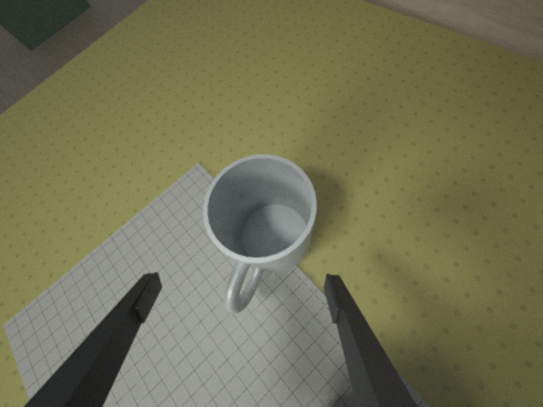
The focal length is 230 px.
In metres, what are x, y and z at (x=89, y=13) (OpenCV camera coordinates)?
(-1.438, -1.505, 1.792)

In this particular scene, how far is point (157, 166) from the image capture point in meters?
0.297

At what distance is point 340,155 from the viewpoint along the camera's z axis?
269mm

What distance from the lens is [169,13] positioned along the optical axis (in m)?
0.409

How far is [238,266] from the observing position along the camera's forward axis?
0.492ft

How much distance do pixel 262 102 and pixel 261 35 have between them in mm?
135

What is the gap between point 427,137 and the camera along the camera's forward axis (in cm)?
26.3

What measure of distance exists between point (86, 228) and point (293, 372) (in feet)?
0.934

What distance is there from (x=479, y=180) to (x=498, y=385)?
184 millimetres

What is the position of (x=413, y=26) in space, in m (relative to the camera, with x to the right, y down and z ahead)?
(0.203, -0.253, 0.324)

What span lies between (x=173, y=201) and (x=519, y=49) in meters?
0.501

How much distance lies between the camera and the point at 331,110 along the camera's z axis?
0.960 feet

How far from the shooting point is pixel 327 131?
0.283m

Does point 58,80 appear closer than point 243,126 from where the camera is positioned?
No

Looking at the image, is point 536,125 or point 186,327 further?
point 536,125

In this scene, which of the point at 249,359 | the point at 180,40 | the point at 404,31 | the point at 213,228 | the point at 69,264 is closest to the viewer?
the point at 213,228

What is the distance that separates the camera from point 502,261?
21.1 centimetres

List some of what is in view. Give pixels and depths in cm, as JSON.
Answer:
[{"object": "mug", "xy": [260, 220], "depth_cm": 24.8}]
